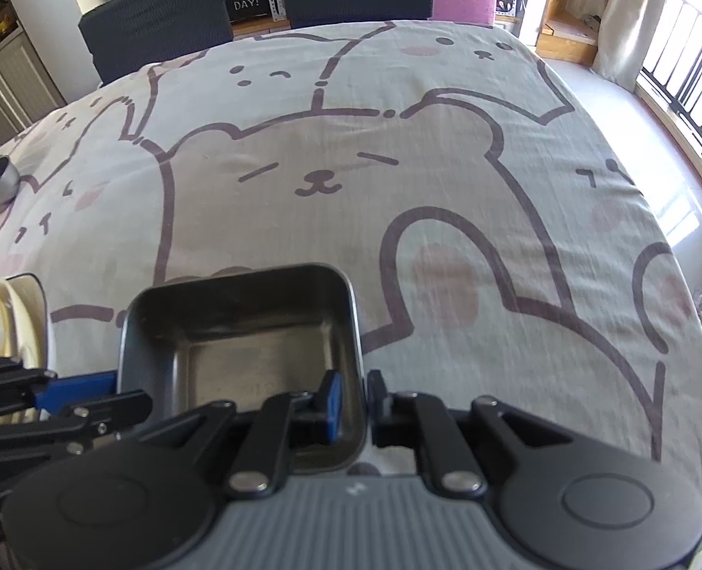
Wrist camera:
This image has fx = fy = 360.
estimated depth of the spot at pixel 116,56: 662 mm.
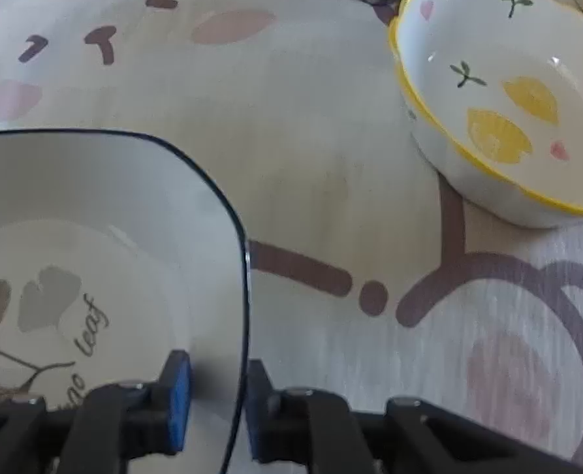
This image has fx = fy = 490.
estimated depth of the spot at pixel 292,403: 93 mm.
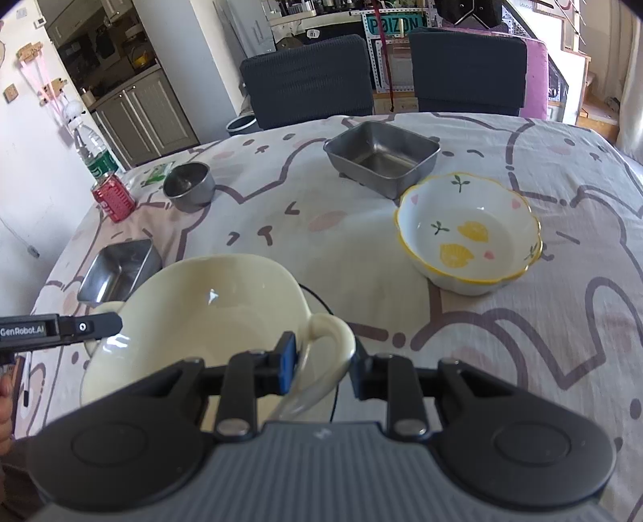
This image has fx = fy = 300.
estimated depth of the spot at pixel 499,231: 300 mm.
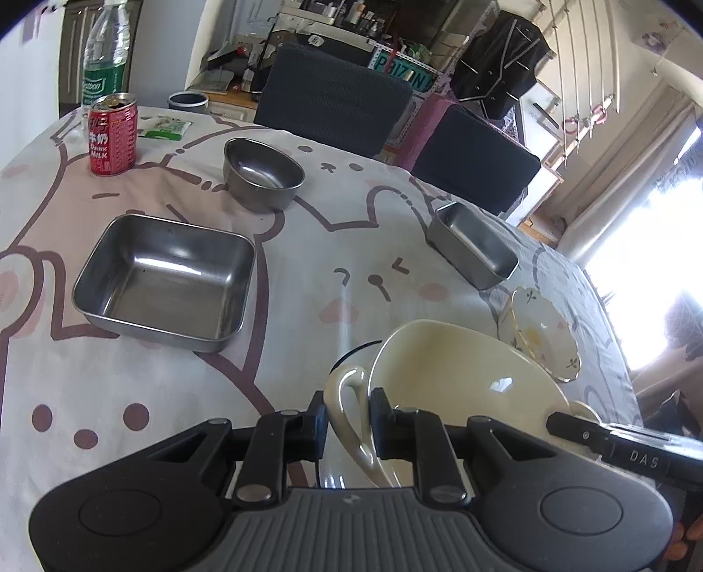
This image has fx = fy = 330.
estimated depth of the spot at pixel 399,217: 471 mm.
